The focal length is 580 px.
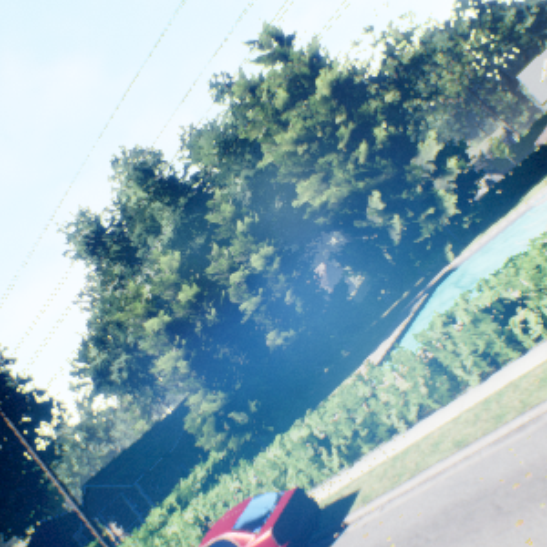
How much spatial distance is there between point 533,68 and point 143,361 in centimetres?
5513

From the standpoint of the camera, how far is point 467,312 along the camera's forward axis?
13831mm

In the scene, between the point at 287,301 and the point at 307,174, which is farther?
the point at 307,174

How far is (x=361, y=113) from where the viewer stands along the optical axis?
1838 inches

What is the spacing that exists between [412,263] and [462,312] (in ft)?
108

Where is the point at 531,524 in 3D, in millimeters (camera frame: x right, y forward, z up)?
(3309, 7804, -3234)

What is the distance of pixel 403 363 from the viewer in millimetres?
14753

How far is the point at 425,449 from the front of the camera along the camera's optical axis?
42.5 ft

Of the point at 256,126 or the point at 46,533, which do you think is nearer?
the point at 256,126

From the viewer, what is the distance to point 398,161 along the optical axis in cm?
4892

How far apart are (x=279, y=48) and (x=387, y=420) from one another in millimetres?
39734

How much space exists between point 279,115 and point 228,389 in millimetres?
25415

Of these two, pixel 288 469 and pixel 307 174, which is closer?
pixel 288 469

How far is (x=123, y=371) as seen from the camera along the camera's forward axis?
176ft

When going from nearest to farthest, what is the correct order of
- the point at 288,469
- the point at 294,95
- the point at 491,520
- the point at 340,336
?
the point at 491,520
the point at 288,469
the point at 340,336
the point at 294,95

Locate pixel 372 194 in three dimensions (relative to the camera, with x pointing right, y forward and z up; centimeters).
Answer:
(754, 4569, 618)

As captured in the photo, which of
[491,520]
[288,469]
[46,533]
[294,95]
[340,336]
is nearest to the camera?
[491,520]

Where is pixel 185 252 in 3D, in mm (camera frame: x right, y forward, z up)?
(-7559, 48716, 1815)

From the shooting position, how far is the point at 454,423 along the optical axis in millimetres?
12957

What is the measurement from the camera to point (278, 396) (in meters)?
35.5

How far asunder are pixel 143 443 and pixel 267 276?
15973 millimetres

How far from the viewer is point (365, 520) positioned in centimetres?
1236

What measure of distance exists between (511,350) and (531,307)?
1.10 m
